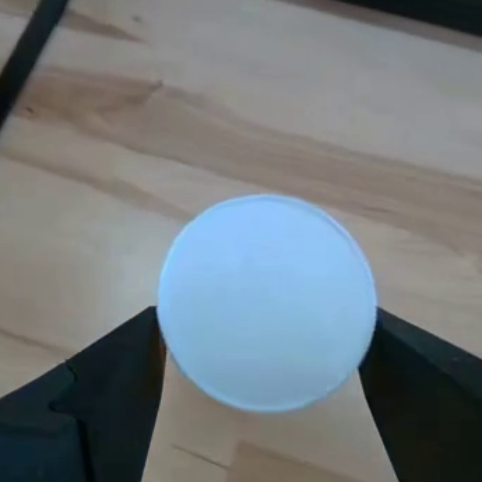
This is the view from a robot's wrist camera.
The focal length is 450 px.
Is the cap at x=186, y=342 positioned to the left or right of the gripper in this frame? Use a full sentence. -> With the gripper as reference, the cap at x=186, y=342 sits to the left.
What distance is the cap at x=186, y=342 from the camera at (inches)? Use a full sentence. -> The distance from the camera to the cap at x=186, y=342 comes out to 3.3 inches.
